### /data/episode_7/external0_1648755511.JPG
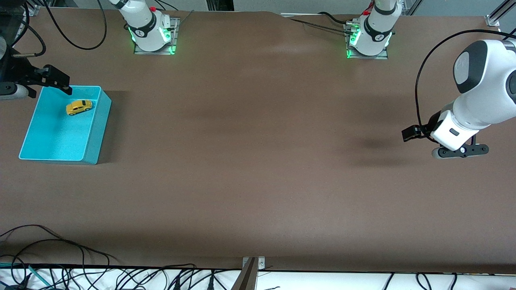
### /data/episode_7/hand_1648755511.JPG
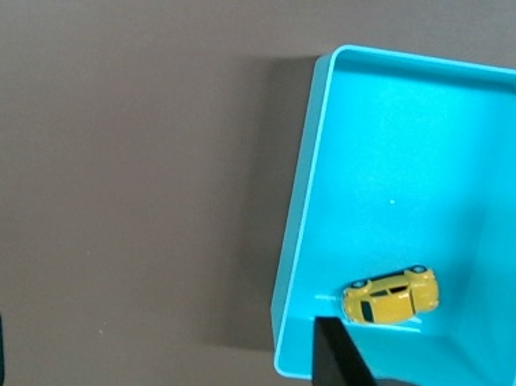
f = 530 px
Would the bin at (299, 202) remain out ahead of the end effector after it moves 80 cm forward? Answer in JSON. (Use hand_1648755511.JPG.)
{"answer": false}
